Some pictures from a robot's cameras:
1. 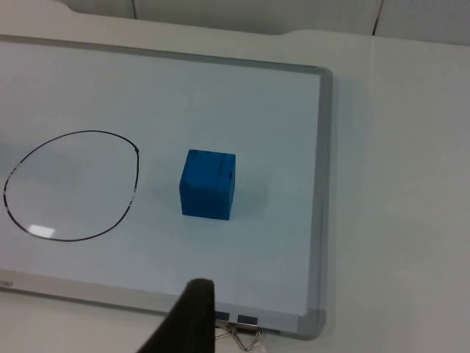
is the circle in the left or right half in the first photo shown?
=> left
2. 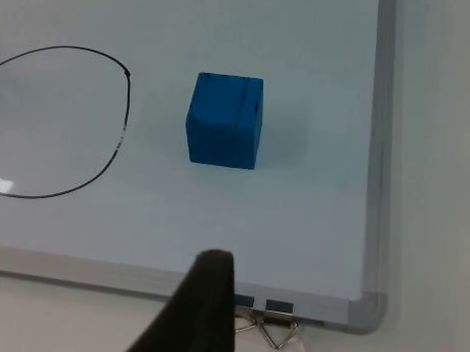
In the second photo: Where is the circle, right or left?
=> left
